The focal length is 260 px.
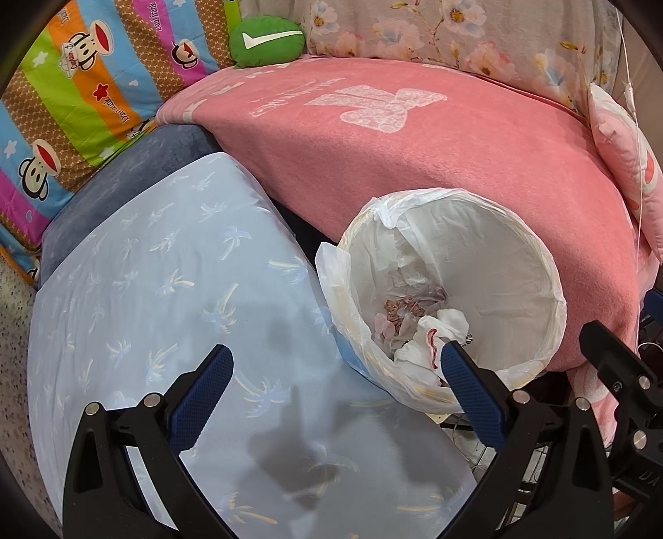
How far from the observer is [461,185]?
0.919 feet

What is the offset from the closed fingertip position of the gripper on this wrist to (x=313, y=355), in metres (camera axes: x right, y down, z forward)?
(-0.020, 0.036, 0.076)

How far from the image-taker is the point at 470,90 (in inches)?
18.41

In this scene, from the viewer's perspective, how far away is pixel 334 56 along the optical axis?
2.725 ft

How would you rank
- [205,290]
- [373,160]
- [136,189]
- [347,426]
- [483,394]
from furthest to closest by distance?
[136,189] → [373,160] → [205,290] → [347,426] → [483,394]

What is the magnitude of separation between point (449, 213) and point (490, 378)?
0.269m

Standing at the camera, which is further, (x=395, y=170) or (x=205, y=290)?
(x=395, y=170)

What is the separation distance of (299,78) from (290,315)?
70.0 cm

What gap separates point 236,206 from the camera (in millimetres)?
328

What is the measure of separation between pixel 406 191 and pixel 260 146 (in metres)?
0.356

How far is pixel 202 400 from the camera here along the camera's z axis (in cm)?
7.3

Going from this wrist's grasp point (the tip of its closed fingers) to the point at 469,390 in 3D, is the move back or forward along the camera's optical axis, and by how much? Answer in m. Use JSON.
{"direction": "back", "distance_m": 0.051}

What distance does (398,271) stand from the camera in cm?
38.2

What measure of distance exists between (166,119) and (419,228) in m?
0.999

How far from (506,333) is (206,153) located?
0.861 metres

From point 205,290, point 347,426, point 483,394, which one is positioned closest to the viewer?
point 483,394

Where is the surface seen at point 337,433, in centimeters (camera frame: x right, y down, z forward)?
(0.0, 12.5, 16.9)

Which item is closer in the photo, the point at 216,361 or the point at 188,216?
the point at 216,361

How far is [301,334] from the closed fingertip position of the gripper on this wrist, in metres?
0.096

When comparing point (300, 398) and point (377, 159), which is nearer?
point (300, 398)

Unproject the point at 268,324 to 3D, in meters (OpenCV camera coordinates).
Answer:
(-0.064, 0.048, 0.226)

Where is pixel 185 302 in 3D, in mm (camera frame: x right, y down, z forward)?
(-169, 34, 246)

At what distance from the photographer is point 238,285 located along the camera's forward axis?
0.253 meters

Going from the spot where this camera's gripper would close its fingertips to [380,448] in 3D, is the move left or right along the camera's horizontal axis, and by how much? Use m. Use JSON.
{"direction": "right", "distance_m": 0.033}

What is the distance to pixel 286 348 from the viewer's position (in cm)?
21.2

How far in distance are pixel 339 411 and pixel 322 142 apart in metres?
0.371

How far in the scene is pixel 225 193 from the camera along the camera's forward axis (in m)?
0.349
